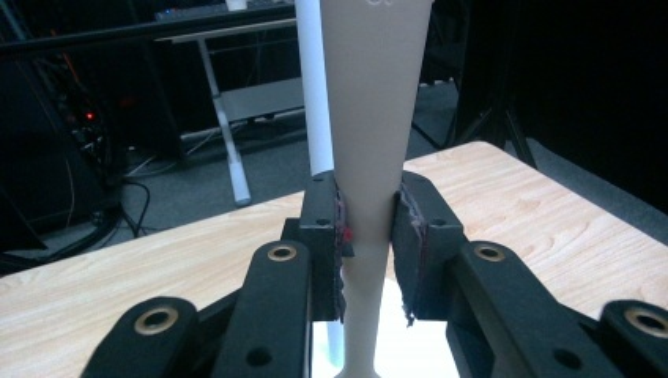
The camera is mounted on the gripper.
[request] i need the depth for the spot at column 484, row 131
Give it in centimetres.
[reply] Somewhere near 154.6 cm.
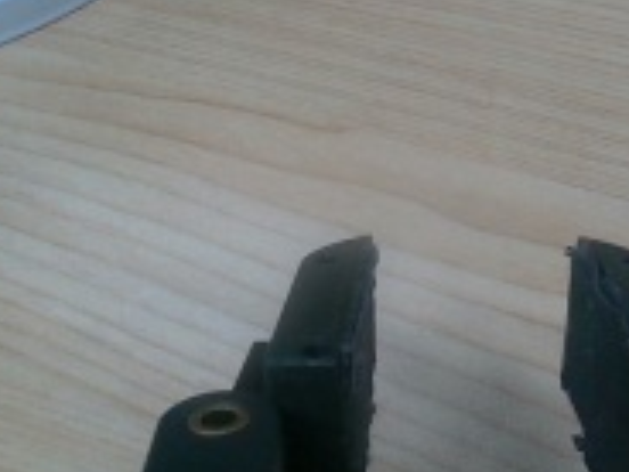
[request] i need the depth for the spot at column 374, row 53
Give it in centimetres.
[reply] Somewhere near 20.1 cm.
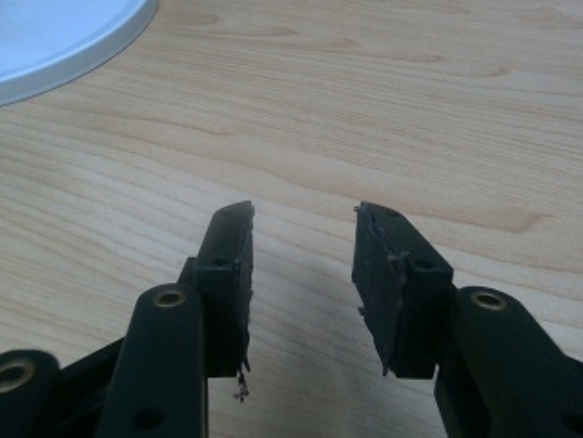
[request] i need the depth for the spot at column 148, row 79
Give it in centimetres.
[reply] Somewhere near 20.3 cm.
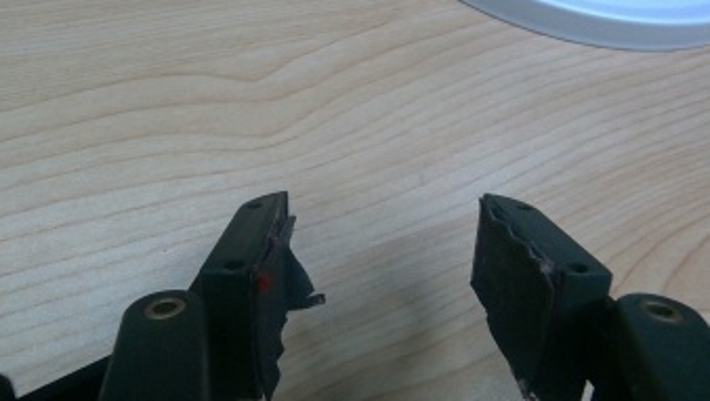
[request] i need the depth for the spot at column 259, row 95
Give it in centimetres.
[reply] Somewhere near 15.3 cm.
